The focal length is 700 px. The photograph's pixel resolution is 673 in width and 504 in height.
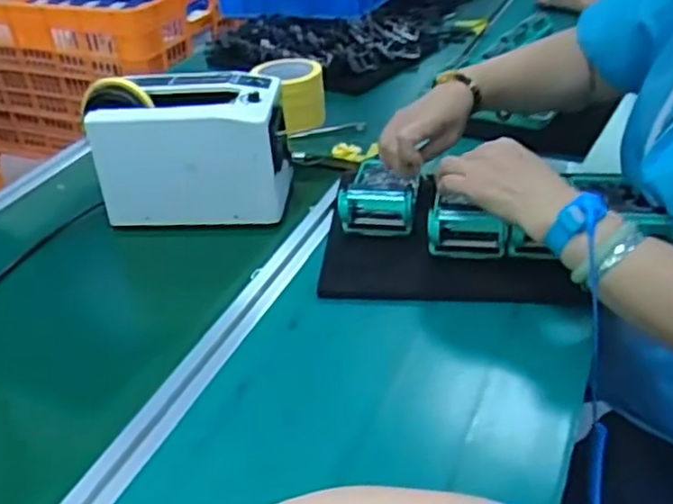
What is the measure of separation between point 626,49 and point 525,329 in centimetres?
37.5

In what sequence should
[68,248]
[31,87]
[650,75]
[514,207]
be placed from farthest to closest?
[31,87] > [68,248] > [650,75] > [514,207]

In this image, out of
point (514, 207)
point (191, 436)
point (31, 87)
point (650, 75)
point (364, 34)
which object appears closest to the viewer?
point (191, 436)

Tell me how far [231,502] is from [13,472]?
56.3cm

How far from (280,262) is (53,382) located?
39.1cm

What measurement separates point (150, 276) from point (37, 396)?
0.717ft

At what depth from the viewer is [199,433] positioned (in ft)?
1.916

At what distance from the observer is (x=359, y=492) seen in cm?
33.2

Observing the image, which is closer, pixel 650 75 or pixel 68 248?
pixel 650 75

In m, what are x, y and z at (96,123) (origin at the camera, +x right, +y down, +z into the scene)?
(-0.272, -0.146, 0.788)

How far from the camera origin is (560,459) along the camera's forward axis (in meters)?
0.543

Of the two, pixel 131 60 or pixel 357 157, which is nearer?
pixel 357 157

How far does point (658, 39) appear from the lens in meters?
0.776

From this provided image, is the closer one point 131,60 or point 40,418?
point 40,418

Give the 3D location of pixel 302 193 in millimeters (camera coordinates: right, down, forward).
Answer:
(-47, -81, 967)

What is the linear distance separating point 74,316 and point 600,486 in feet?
2.207

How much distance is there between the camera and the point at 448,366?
65.8 centimetres

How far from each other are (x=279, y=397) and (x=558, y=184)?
0.312 metres

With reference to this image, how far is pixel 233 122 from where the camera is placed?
782 millimetres

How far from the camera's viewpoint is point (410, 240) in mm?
769

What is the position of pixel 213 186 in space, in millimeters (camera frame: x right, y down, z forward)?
(-143, -76, 816)

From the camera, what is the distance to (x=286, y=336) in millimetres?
683

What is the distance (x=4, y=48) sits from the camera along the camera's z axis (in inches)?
65.58
